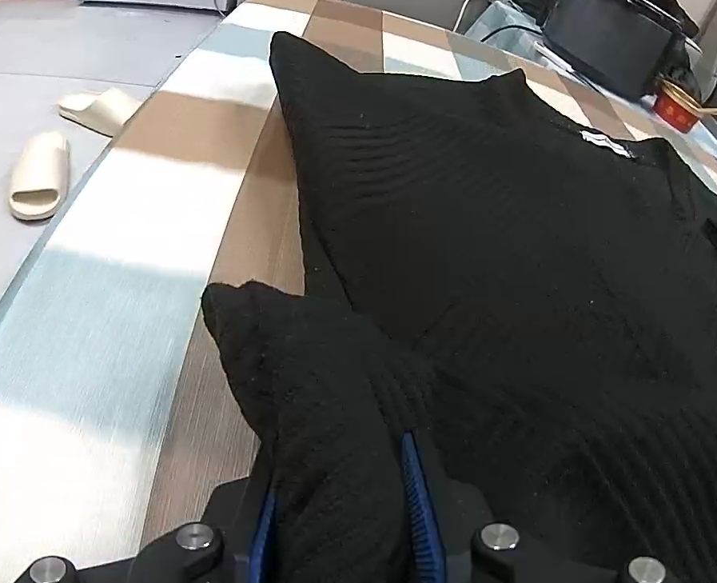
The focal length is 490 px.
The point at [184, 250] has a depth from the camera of 16.9 centimetres.
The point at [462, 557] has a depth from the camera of 7.1 centimetres.
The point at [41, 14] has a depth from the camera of 131.1 centimetres.
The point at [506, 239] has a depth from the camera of 19.1 centimetres.
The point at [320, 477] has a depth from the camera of 9.5 centimetres.
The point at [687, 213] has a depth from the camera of 28.8 centimetres.
